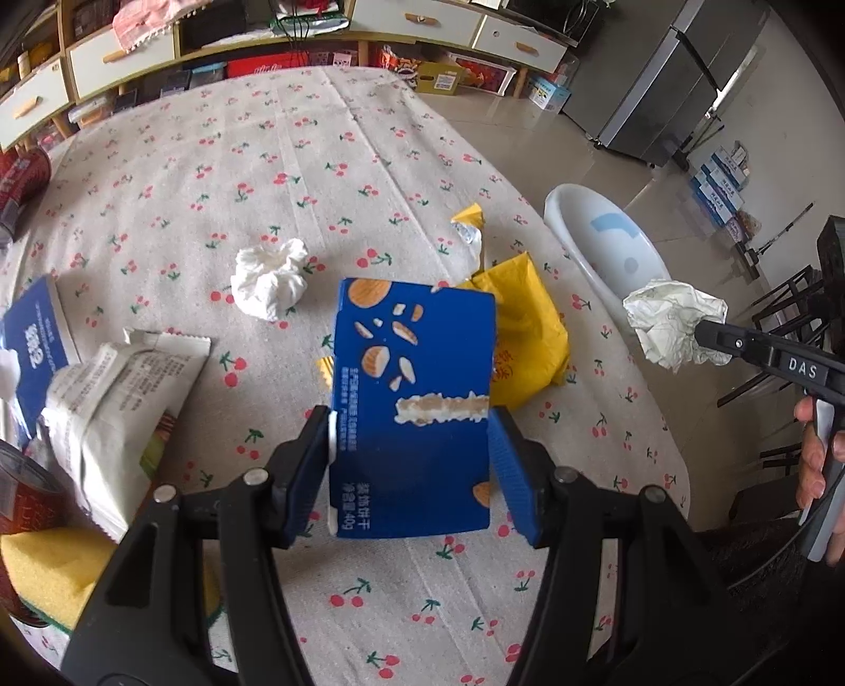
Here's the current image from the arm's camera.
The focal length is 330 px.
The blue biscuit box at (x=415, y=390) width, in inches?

roughly 2.1 in

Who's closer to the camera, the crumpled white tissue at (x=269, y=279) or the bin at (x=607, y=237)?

Closer: the crumpled white tissue

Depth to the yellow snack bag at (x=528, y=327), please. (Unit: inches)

Estimated at 6.0 in.

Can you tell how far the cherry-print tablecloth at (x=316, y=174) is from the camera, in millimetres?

Around 192 mm.

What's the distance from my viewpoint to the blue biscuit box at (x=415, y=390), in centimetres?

That's 10.7 cm.

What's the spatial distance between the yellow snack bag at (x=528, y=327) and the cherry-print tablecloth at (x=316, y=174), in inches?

Close to 6.4 in.

